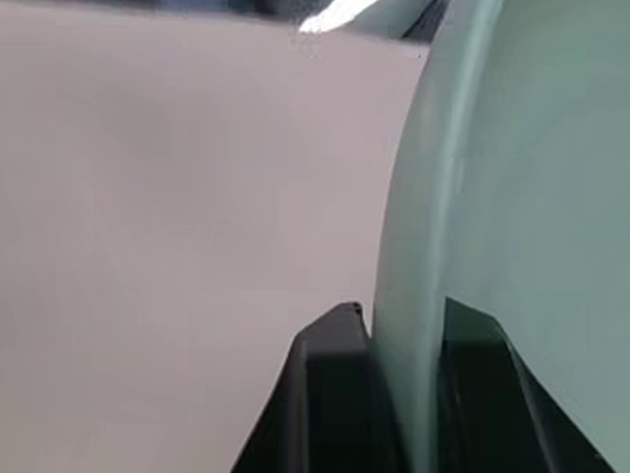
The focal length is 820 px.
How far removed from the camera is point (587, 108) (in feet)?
0.449

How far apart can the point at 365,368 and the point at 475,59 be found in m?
0.032

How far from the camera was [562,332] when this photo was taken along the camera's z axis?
125 millimetres

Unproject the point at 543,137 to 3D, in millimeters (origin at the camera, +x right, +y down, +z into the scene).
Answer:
(36, -15, 129)

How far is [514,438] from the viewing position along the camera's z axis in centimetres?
6.7

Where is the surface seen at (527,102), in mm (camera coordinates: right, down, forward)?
(33, -20, 126)

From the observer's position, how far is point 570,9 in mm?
131

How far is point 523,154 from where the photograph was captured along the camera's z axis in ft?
0.409

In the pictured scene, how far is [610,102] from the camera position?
0.142m

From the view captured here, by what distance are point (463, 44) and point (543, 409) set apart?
3.7 centimetres

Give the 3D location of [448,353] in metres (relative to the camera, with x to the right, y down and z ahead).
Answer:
(0.012, 0.011, 0.074)

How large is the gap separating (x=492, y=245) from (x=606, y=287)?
3.1 cm

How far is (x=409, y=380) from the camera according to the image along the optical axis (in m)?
0.073

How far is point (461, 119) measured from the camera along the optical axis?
0.079 meters

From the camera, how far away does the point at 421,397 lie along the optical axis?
2.82 inches
